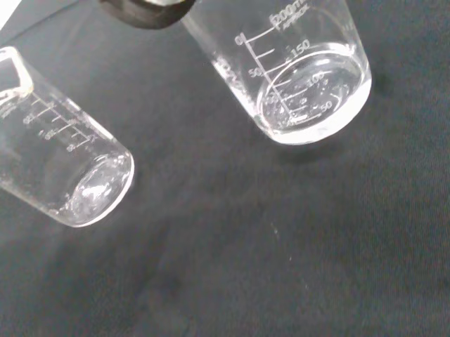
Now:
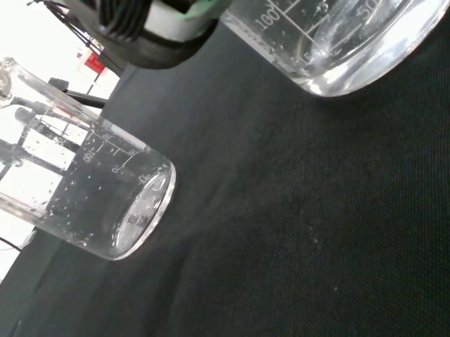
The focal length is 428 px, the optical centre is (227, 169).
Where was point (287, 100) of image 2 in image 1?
[243, 130]
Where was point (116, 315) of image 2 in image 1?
[90, 270]
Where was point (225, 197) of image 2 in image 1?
[195, 192]
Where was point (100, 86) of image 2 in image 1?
out of view
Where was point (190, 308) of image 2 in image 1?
[176, 266]
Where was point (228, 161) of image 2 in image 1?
[192, 164]
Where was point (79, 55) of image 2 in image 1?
out of view
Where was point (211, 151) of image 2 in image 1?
[172, 151]
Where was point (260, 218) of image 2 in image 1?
[231, 212]
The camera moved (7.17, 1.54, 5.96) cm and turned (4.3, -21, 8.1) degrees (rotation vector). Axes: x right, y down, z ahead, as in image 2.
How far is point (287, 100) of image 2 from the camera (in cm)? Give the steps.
In image 1: (243, 130)
Lens distortion: small
Without the rotation = (243, 130) rotated by (-4.3, 21, -8.1) degrees = (405, 147)
Disparity in x = 405 − 287 = 118 px
Pixels from centre = 405 − 227 = 178 px
Depth = (focal length × move right − pixels from centre × move ahead) ÷ disparity = (428 × 7.17 − 178 × 5.96) ÷ 118 = (3068.76 − 1060.88) ÷ 118 = 2007.88 ÷ 118 = 17.0 cm
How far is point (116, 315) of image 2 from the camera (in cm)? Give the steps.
In image 1: (90, 270)
Lens distortion: small
Without the rotation = (90, 270) rotated by (-4.3, 21, -8.1) degrees = (267, 307)
Disparity in x = 267 − 116 = 151 px
Pixels from centre = 267 − 227 = 40 px
Depth = (focal length × move right − pixels from centre × move ahead) ÷ disparity = (428 × 7.17 − 40 × 5.96) ÷ 151 = (3068.76 − 238.4) ÷ 151 = 2830.36 ÷ 151 = 18.7 cm
